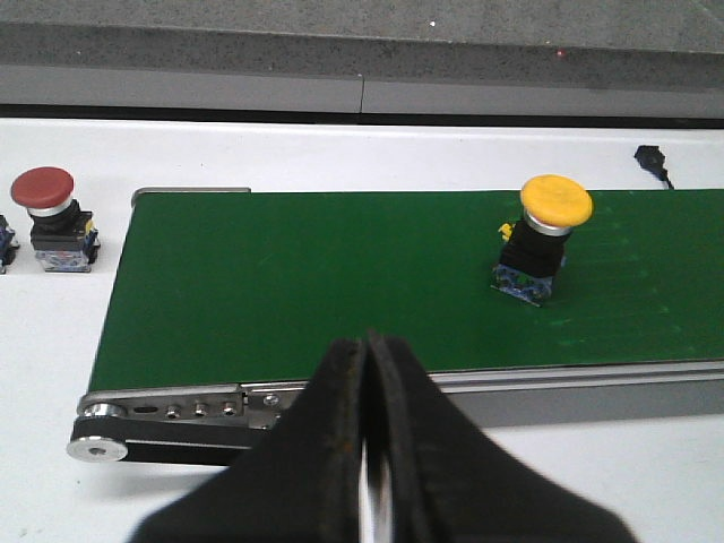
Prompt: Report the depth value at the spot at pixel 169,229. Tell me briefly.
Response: 36.6 cm, roughly.

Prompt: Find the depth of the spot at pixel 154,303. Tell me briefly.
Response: It's 32.5 cm away.

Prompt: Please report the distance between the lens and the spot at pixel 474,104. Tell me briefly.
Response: About 57.5 cm from the camera.

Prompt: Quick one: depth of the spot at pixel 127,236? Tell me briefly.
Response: Estimated at 36.0 cm.

